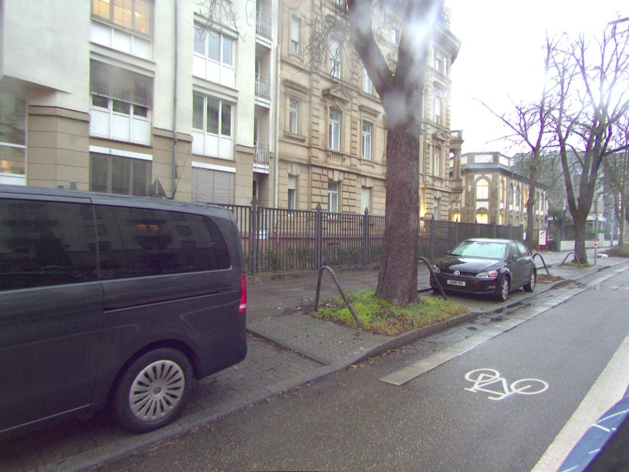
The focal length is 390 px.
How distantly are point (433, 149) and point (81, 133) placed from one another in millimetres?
24500

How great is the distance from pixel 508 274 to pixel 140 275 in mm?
9200

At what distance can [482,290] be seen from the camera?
930 cm

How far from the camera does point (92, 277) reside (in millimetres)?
2636

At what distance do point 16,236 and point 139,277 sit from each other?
32.2 inches

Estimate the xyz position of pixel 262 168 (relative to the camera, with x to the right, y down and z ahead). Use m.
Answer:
(-2.41, -2.99, 17.90)

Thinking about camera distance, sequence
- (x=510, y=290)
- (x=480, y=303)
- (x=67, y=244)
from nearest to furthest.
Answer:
1. (x=67, y=244)
2. (x=480, y=303)
3. (x=510, y=290)

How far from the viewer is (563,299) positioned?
996 cm

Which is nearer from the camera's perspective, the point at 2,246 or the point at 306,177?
the point at 2,246

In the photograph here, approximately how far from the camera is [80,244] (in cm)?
264

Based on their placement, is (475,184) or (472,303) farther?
(475,184)

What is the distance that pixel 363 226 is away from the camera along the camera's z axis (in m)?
13.8

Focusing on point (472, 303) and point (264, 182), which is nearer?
point (472, 303)

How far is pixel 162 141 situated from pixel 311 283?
26.8 ft

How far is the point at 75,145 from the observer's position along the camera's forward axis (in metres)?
12.1

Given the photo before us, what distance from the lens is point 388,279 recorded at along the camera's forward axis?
7.32 meters

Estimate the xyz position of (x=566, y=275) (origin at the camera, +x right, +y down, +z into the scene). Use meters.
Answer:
(9.92, 1.49, 16.06)

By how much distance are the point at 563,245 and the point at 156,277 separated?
39913 millimetres

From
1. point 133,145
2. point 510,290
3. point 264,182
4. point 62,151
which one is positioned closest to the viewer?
point 510,290

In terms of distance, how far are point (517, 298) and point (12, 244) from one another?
10.2 m

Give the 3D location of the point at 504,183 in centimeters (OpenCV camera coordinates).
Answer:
(2021, -544, 4286)

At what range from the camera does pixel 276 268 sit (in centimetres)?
1075

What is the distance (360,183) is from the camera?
23.4 m
